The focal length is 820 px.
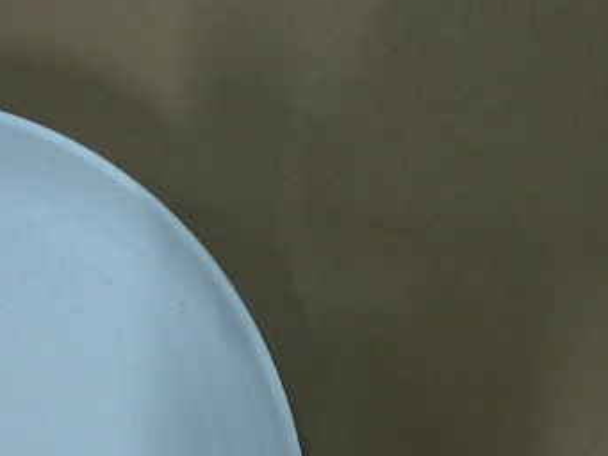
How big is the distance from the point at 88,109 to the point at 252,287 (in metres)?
0.073

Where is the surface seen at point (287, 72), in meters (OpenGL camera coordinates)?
(-0.005, 0.044, -0.232)

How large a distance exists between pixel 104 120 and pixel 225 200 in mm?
44

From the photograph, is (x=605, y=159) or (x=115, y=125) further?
(x=115, y=125)

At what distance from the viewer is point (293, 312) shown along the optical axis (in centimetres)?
24.0

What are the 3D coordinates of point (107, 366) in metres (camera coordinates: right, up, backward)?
(-0.058, -0.040, -0.244)

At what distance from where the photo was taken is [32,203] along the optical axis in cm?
23.8

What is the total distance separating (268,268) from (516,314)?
2.76 inches

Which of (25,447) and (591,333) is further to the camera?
(25,447)

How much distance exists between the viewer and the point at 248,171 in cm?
23.7

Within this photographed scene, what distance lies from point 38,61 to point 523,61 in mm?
142

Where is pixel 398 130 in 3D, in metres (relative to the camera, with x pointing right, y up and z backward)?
(0.026, 0.027, -0.228)

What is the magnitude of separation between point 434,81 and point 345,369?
85 millimetres

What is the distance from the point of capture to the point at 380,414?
0.238 m

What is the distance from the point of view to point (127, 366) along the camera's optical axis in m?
0.243

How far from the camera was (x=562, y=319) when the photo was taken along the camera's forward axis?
226 mm

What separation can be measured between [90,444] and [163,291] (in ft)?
0.182

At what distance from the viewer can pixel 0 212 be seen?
0.242 metres

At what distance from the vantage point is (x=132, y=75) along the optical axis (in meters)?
0.240

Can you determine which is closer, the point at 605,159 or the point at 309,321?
the point at 605,159

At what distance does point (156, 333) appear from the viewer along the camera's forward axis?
0.779 ft
